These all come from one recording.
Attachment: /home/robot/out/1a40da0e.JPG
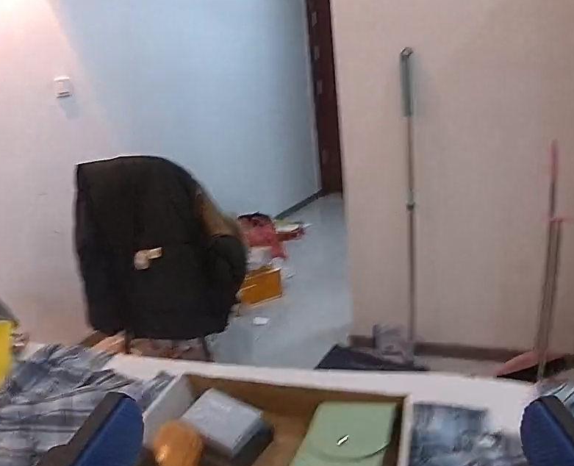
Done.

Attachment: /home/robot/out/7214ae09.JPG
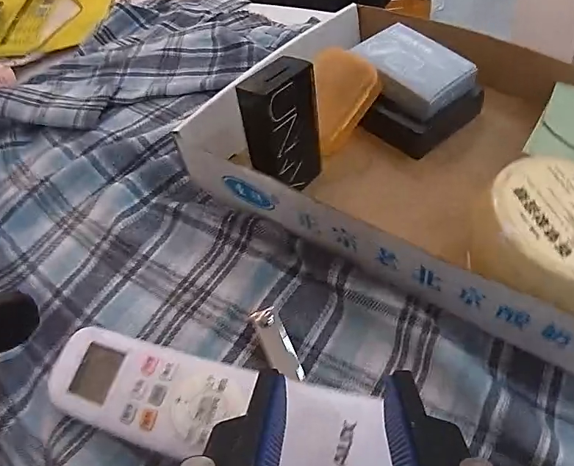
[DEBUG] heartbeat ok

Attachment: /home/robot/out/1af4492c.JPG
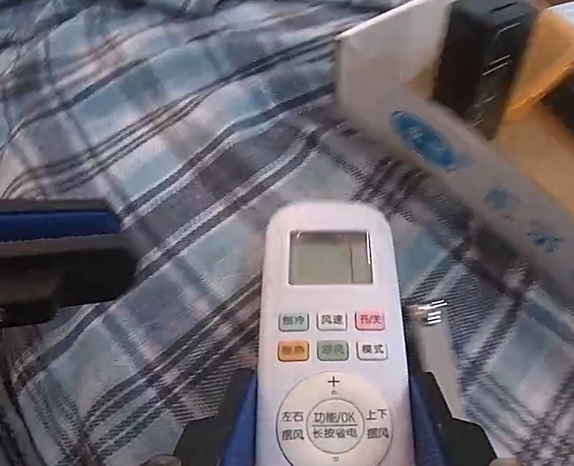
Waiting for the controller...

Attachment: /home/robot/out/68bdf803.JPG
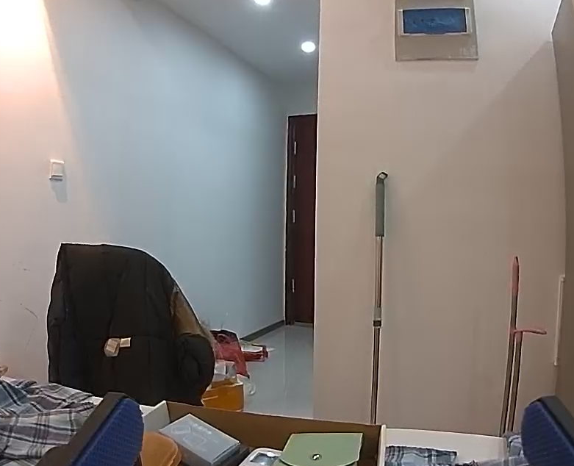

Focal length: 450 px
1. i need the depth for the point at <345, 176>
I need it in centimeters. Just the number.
172
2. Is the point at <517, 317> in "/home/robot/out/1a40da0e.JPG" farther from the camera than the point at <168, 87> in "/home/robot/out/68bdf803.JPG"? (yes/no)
No
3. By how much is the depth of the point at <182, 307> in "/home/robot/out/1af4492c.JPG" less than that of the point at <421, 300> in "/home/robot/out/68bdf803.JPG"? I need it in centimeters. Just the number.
144
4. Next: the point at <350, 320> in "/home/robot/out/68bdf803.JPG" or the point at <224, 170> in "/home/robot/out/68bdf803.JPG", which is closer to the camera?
point at <350, 320> in "/home/robot/out/68bdf803.JPG"
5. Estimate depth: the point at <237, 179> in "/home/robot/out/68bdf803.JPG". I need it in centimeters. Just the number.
380
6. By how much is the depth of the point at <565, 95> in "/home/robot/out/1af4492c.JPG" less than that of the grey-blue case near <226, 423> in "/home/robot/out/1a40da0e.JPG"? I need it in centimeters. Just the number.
20
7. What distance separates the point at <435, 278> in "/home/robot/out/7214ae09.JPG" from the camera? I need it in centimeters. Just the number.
17
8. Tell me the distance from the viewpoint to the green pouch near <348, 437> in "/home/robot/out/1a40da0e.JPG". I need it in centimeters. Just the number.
35
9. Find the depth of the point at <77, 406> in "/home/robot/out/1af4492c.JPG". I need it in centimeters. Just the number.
12
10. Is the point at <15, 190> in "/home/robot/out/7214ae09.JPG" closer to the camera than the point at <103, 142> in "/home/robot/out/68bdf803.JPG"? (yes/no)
Yes
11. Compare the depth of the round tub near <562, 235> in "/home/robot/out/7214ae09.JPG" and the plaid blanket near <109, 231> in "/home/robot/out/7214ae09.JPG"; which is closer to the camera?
round tub
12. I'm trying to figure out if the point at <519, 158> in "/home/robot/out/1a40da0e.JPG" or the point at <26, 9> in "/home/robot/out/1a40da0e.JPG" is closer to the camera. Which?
point at <519, 158> in "/home/robot/out/1a40da0e.JPG"
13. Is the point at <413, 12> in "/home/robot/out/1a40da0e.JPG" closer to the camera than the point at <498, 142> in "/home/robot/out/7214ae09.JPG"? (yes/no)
No
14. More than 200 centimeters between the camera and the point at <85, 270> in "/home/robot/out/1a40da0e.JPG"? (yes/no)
No
